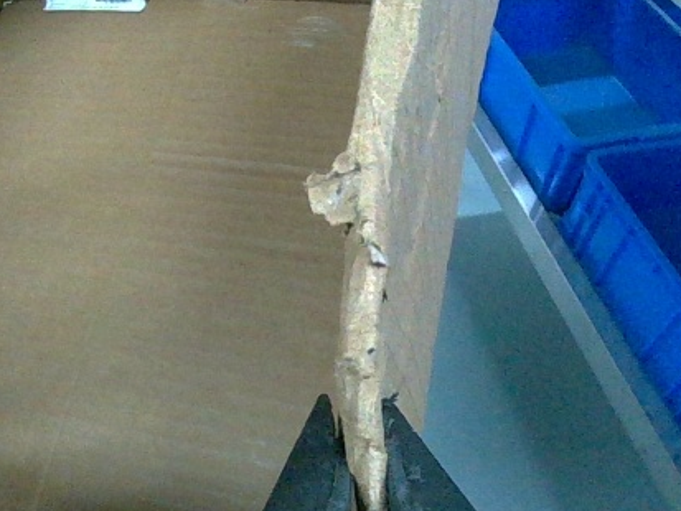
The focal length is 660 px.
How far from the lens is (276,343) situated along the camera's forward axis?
0.918 feet

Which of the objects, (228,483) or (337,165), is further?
(228,483)

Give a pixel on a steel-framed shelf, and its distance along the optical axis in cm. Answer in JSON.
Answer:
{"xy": [609, 348], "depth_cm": 94.0}

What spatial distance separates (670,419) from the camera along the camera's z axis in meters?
0.873

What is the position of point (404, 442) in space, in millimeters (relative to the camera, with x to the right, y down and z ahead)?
(8, 23, 82)

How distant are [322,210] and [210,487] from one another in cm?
20.4

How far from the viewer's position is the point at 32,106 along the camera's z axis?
357mm

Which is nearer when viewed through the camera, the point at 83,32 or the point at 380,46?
the point at 380,46

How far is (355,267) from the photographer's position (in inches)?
3.41

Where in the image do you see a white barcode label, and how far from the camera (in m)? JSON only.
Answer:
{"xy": [98, 4], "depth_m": 0.381}

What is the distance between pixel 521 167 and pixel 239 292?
36.63 inches

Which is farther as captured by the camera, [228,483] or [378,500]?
[228,483]

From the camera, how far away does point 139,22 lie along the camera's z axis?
372 millimetres

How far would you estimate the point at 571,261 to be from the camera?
3.379 feet

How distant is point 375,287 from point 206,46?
0.999ft

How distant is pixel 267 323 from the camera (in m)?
0.284

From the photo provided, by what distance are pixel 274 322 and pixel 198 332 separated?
3.4 cm

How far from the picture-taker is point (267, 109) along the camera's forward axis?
13.19 inches

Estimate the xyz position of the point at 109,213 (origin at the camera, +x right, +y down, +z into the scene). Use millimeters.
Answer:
(-114, -21, 321)
